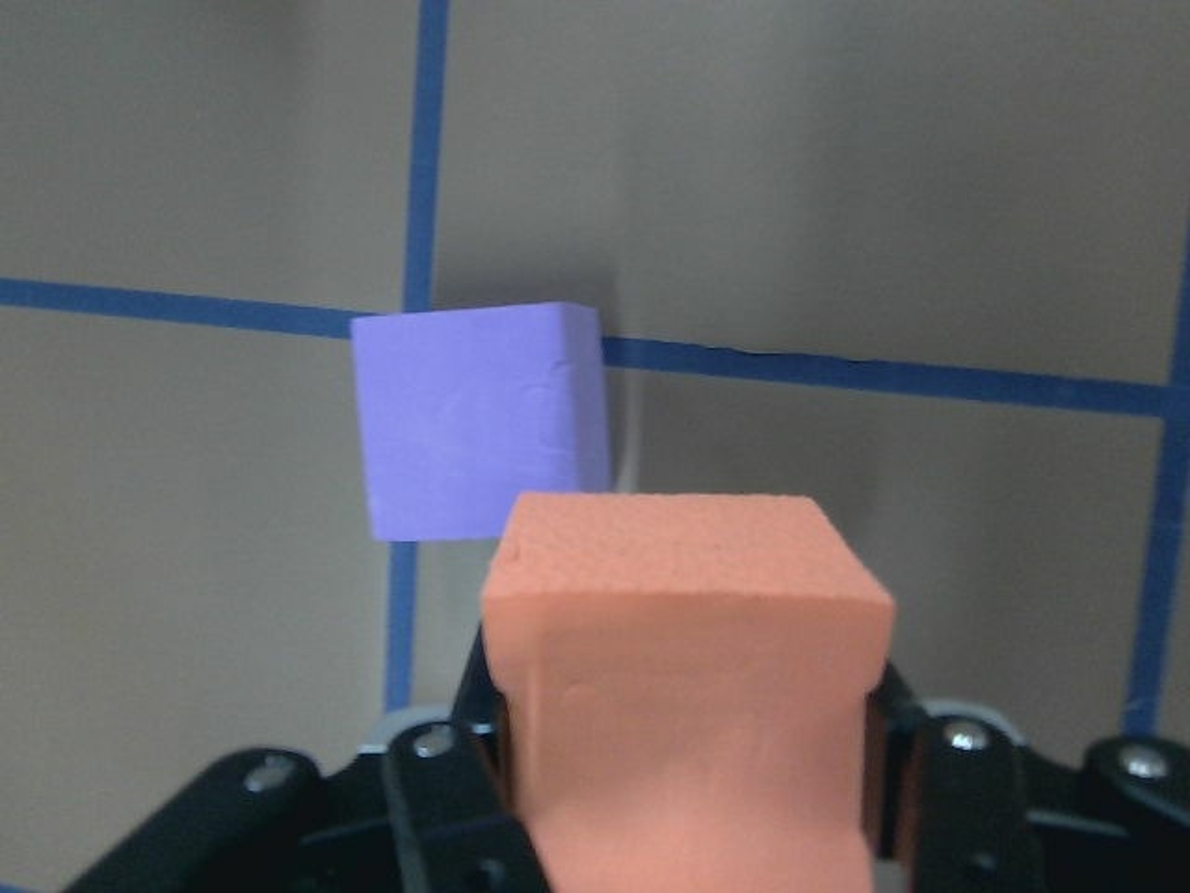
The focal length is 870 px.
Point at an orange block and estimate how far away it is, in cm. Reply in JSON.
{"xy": [688, 646], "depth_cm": 12.7}
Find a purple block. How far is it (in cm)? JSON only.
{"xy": [480, 400], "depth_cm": 22.6}
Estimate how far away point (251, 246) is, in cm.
30.0
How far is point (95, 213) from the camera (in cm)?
30.7
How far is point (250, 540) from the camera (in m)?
0.31
